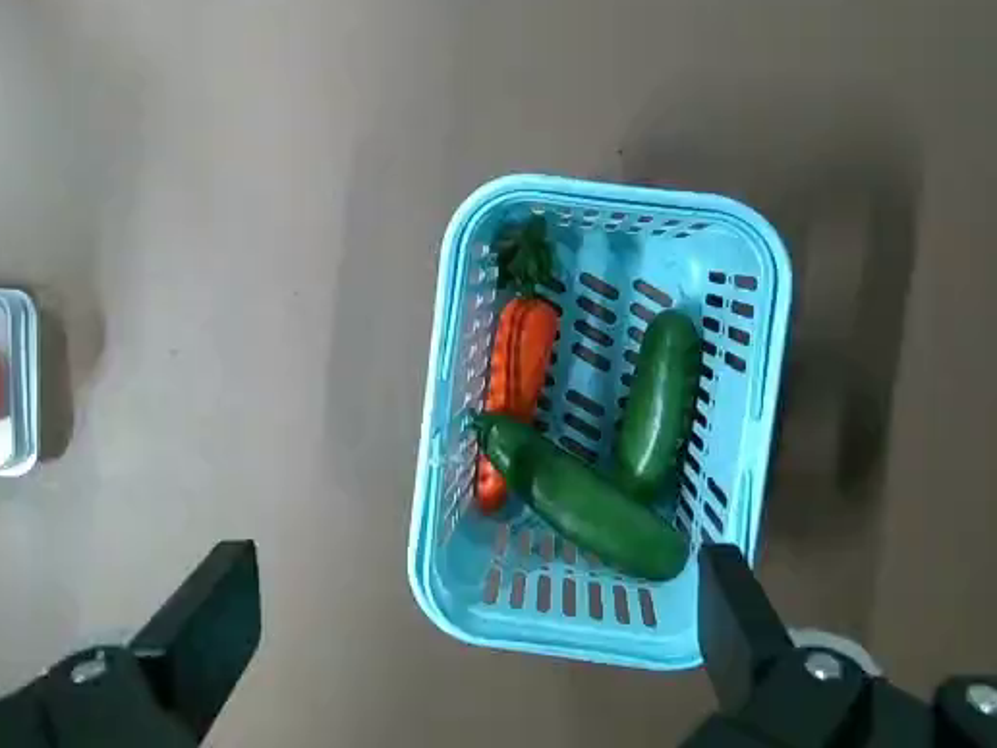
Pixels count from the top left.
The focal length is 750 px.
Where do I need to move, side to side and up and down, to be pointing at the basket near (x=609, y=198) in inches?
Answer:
Translate 2.2 inches to the right and 2.9 inches up.
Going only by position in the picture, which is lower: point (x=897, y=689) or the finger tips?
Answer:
In the picture, point (x=897, y=689) appears lower than the finger tips.
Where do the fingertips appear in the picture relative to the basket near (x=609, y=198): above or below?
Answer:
The fingertips appear below the basket near (x=609, y=198) in the picture.
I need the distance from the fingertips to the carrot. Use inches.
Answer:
Estimated at 15.1 inches.
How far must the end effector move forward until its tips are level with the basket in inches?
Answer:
Roughly 10.8 inches.
